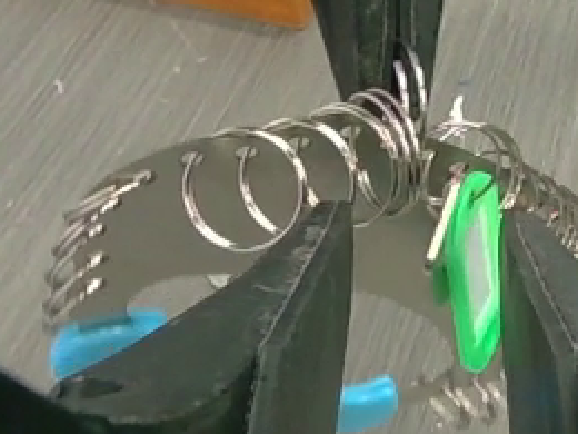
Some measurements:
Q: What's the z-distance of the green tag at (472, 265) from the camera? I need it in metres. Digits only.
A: 0.162
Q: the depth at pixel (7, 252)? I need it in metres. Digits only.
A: 0.497
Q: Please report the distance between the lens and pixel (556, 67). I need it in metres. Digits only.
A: 0.521
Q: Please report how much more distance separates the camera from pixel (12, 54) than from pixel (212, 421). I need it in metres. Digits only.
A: 0.523
